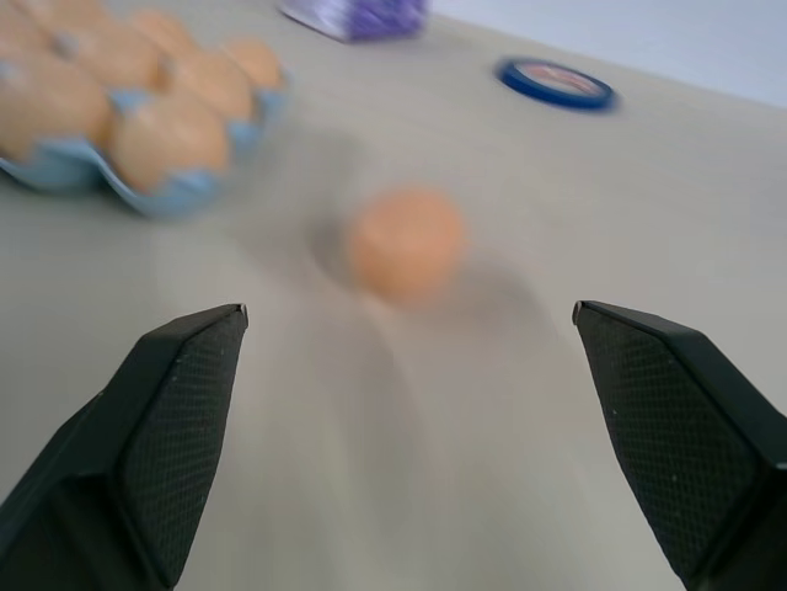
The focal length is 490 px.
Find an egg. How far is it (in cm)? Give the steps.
Location: (174, 136)
Opposite edges: (109, 156), (224, 126)
Size in the image = √((224 - 109)² + (156 - 126)²) = 119 px
Real size ≈ 4.4 cm
Distance = focal length × real size / size in the image = 490 × 4.4 / 119 = 18.1 cm
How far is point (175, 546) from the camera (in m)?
0.068
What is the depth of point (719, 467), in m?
0.062
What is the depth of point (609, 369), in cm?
9.1
